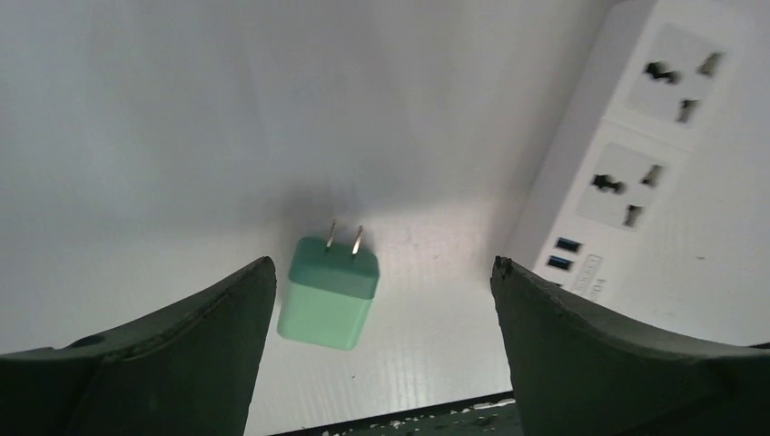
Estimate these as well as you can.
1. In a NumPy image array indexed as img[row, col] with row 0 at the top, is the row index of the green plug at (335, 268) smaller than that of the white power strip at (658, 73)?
no
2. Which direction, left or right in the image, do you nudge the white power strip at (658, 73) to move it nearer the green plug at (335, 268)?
left
